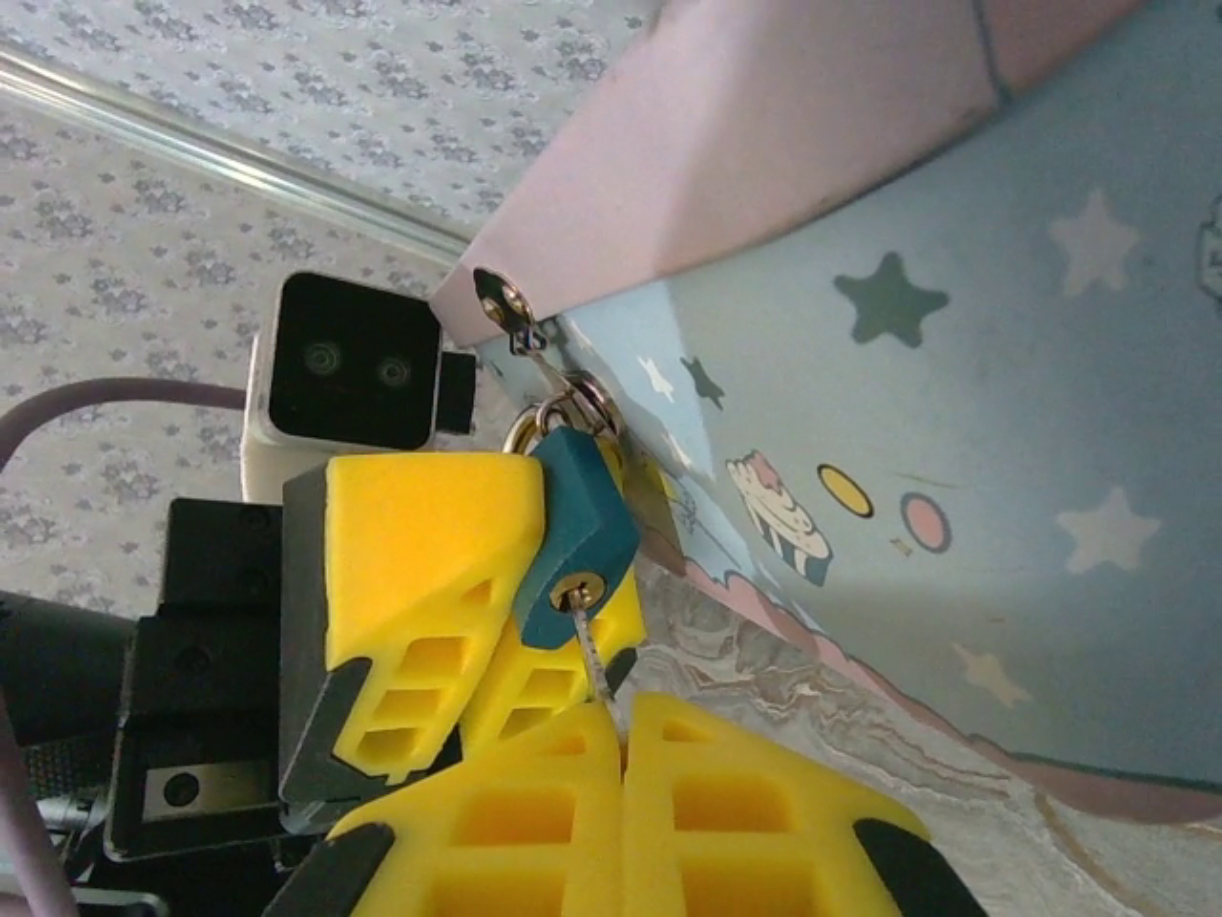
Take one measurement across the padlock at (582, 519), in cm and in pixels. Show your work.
Actual span ≈ 3.0 cm
Edges: (566, 643), (593, 442)
Span in the image = √((593 − 566)² + (643 − 442)²) = 203 px
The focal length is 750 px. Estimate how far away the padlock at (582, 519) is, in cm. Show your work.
Depth = focal length × actual span / span in the image = 750 × 3.0 / 203 = 11.1 cm
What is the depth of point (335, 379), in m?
0.184
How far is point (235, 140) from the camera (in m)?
0.774
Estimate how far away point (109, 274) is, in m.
0.722
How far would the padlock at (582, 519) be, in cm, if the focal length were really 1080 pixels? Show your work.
Depth = focal length × actual span / span in the image = 1080 × 3.0 / 203 = 16.0 cm
